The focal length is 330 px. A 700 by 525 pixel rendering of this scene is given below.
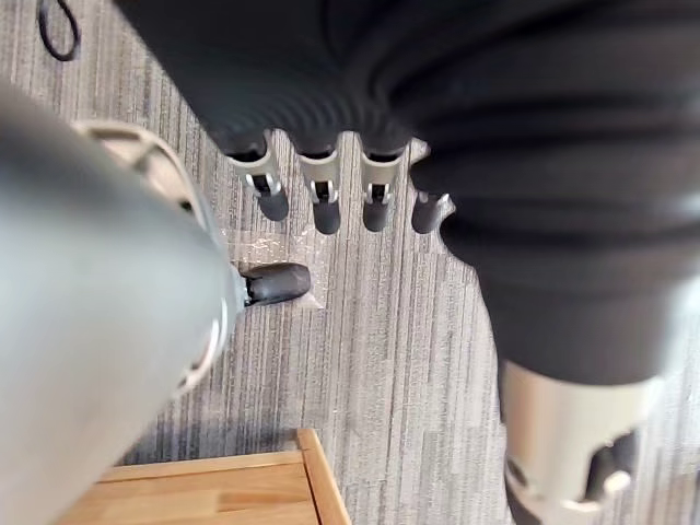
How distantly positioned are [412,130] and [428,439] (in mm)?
681

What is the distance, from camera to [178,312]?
0.094m

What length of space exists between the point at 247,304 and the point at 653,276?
1.721ft

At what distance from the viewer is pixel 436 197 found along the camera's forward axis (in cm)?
15.3

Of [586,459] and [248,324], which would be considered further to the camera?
[248,324]

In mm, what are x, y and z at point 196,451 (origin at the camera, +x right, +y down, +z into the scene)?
(-253, 277, 514)

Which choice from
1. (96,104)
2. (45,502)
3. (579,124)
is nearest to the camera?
(579,124)

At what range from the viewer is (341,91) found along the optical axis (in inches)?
2.64

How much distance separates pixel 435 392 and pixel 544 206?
64.6 cm

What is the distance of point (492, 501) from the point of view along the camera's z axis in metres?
0.691

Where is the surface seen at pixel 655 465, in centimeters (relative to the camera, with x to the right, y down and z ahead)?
(77.3, 50.0, 84.7)

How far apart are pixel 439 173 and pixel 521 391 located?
0.043 meters

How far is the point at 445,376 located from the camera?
0.640 m

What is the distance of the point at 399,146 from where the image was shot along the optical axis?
0.119 meters

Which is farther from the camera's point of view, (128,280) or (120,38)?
(120,38)

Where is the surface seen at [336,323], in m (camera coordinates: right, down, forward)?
(-0.039, 0.087, 0.573)

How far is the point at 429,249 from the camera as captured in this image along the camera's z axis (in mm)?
617

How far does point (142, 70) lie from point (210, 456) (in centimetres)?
58.4

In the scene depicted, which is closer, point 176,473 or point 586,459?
point 586,459

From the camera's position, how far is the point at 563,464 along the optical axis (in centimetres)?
6.9

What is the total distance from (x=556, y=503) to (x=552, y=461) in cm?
1.2

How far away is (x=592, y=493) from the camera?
2.77 inches

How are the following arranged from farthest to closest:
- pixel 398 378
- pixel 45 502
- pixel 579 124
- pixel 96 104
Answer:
pixel 398 378 > pixel 96 104 > pixel 45 502 > pixel 579 124
